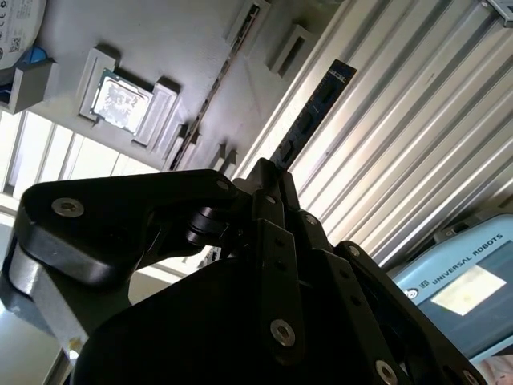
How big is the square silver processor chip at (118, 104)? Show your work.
Physical size ~ 3.5 cm
Edge pixels: (109, 123), (129, 83)
Apparent size = sqrt((129 - 109)**2 + (123 - 83)**2) = 45 px
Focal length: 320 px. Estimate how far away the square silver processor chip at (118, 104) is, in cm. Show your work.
Distance from the camera = focal length * physical size / apparent size = 320 * 3.5 / 45 = 24.9 cm
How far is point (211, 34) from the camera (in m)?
0.227
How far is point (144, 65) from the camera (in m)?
0.234
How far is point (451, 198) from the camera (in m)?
0.321
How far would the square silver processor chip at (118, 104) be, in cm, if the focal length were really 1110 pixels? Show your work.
Distance from the camera = focal length * physical size / apparent size = 1110 * 3.5 / 45 = 86.3 cm
